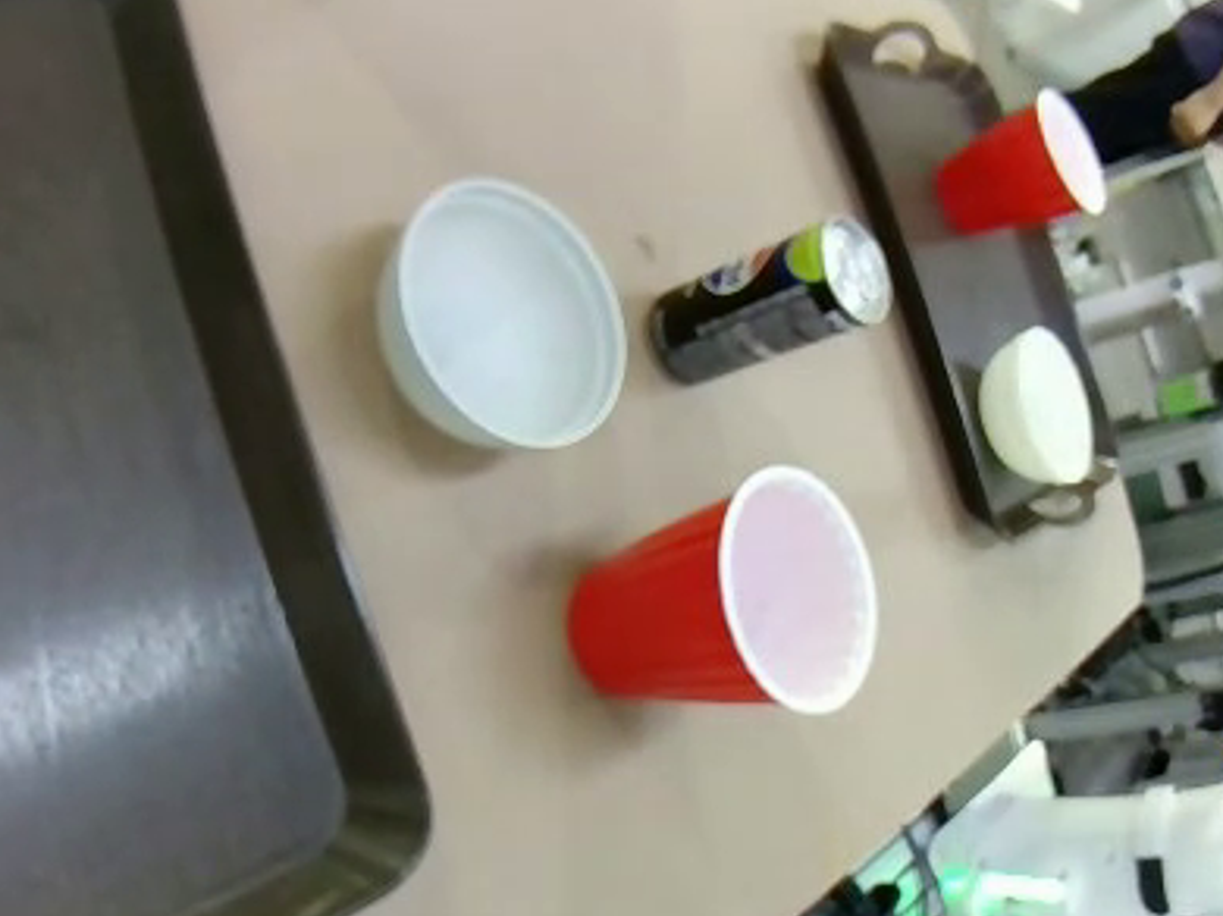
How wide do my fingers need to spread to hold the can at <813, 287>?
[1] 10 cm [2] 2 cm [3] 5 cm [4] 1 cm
[3] 5 cm

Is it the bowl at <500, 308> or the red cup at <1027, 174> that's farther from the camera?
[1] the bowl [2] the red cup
[2] the red cup

